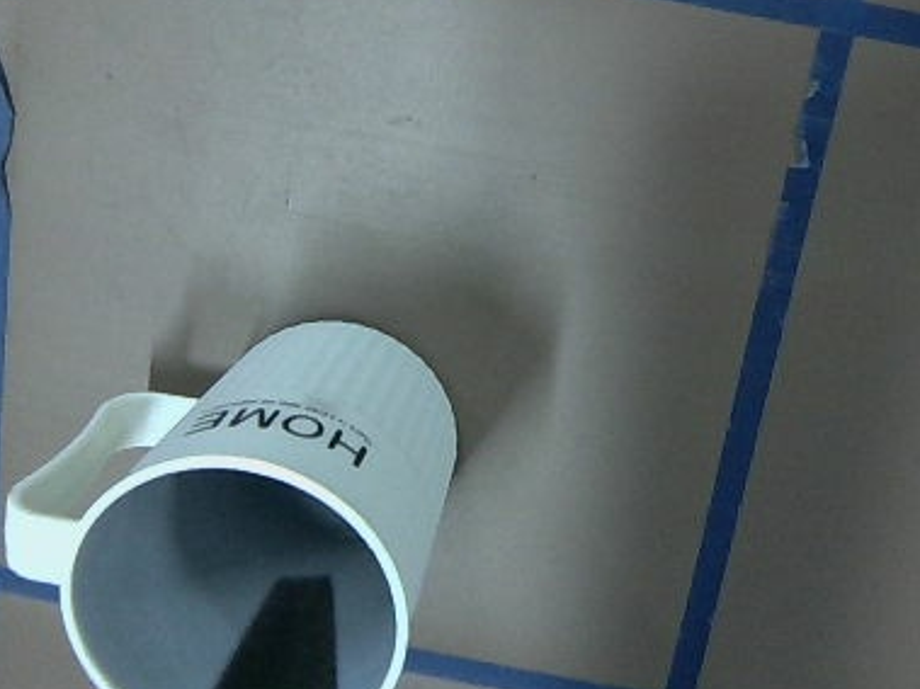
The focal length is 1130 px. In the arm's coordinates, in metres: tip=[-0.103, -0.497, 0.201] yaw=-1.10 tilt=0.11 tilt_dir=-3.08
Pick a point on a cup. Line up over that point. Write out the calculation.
Cup: at (309, 467)
Spot straight below the gripper: (653, 256)
Gap right in the image ≈ -0.083 m
Gap up in the image ≈ -0.026 m
Image right, in the arm's axes = (cos(yaw), sin(yaw)) = (cos(-1.10), sin(-1.10)) = (0.454, -0.891)
Image up, in the arm's axes = (-sin(yaw), cos(yaw)) = (0.891, 0.454)
Move = gap right * image right + gap up * image up = -0.083 * (0.454, -0.891) + (-0.026) * (0.891, 0.454) = (-0.061, 0.062) m
Target = tip + move = (-0.103, -0.497) + (-0.061, 0.062) = (-0.164, -0.435) m
Distance to move = sqrt((-0.061)^2 + 0.062^2) = 0.087 m
Lined up before the move (within 0.02 m)? 0.087 >= 0.02, so no
